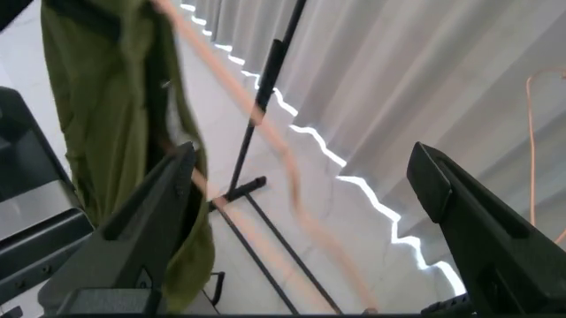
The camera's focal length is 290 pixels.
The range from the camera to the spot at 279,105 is 179 cm.
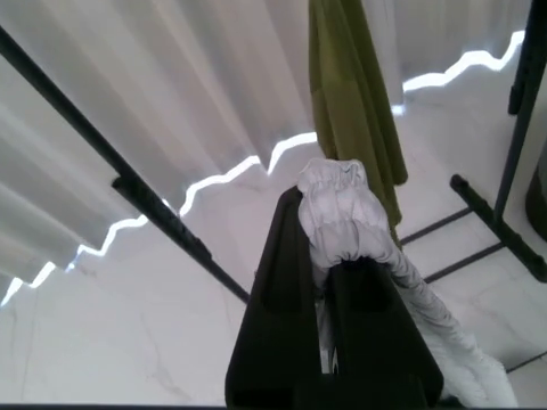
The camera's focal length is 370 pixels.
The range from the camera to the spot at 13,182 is 125 cm.
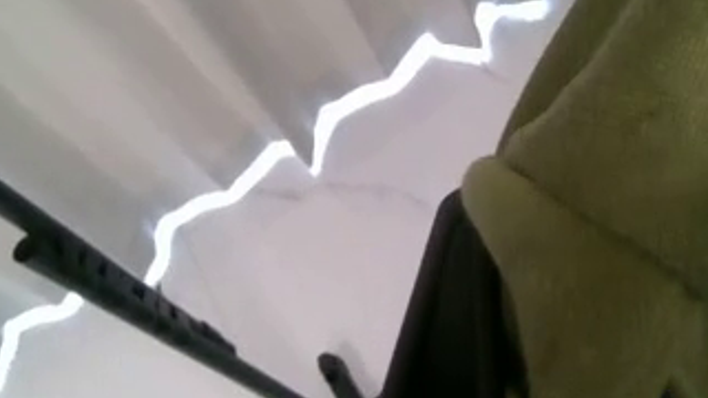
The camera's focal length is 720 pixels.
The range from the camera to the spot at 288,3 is 138 cm.
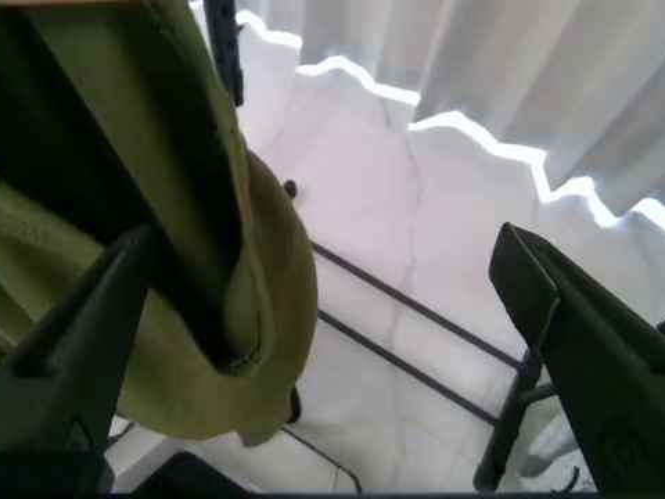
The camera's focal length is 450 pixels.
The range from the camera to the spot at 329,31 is 136 cm.
